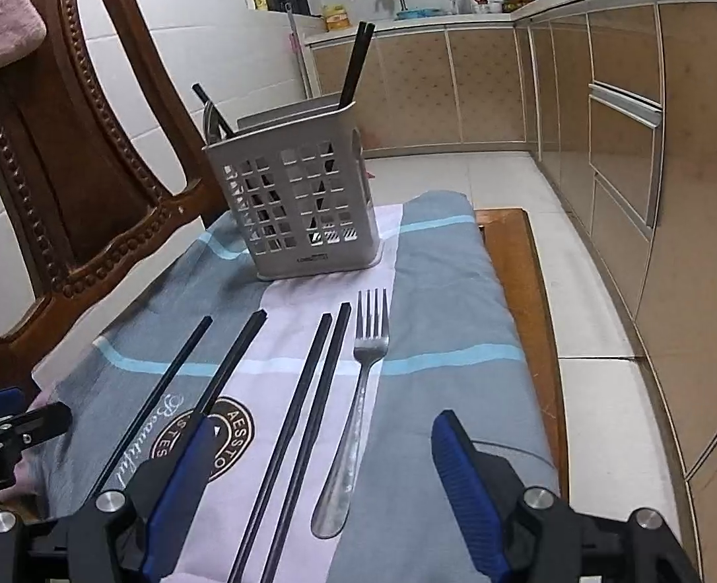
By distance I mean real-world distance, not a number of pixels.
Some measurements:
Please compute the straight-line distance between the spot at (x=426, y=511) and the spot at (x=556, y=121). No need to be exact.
Roughly 154cm.
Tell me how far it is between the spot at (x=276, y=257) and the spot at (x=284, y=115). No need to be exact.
Roughly 15cm.
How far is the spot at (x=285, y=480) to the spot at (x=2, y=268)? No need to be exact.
Roughly 72cm.
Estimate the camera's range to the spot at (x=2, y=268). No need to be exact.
Roughly 54cm.
